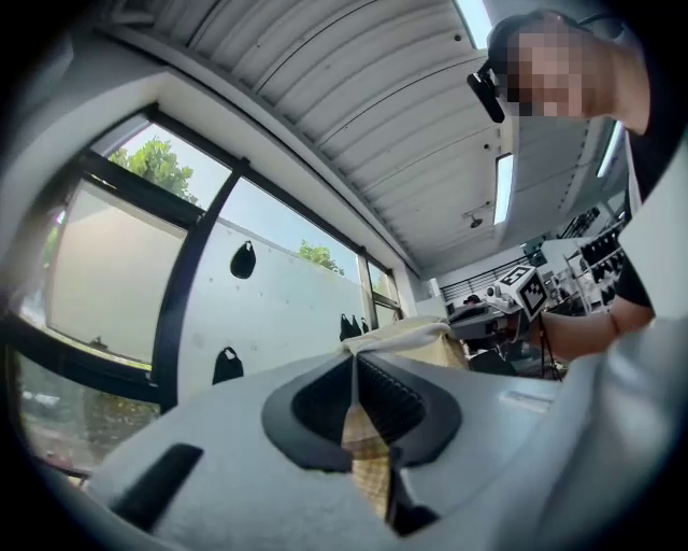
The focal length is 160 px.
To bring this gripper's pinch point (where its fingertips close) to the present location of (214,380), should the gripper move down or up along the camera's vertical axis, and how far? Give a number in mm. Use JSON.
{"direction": "down", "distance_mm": 458}

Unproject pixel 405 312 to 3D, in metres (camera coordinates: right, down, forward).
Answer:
(0.906, 0.653, 2.455)

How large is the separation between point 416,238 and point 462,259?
1.407 m

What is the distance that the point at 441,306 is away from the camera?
2.131 metres

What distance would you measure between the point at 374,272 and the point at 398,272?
1.772 ft

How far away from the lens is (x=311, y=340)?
3.605 feet

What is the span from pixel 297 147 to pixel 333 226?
0.909m

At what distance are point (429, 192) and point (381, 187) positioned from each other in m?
0.637

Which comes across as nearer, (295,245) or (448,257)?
(295,245)

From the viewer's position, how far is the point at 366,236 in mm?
2021

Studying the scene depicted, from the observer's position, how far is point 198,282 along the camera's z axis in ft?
2.136

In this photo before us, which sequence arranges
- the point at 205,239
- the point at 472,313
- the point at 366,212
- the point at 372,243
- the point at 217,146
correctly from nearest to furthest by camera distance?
the point at 472,313 < the point at 205,239 < the point at 217,146 < the point at 366,212 < the point at 372,243

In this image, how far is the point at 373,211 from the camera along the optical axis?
193.7 centimetres

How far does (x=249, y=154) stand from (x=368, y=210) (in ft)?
4.242

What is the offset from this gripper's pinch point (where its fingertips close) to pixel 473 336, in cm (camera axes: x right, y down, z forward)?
(19.3, 5.1, 10.3)

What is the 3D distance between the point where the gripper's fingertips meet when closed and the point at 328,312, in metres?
1.285

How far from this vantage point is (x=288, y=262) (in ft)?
3.942

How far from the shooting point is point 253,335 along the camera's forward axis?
31.35 inches

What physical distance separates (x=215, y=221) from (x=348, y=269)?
1.396 m

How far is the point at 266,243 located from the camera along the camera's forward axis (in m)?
1.088

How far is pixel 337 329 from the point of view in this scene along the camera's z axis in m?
1.351

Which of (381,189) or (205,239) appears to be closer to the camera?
(205,239)

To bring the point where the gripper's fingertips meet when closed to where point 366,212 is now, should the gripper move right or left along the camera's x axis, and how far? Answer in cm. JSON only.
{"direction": "right", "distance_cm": 19.2}

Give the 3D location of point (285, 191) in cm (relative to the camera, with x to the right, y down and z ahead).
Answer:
(-58.4, -74.4, 135.1)

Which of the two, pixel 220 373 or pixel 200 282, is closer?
pixel 220 373

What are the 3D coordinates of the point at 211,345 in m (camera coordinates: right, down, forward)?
(-0.663, 0.359, 0.602)

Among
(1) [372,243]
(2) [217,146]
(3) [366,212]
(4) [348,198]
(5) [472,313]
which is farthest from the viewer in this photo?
(1) [372,243]
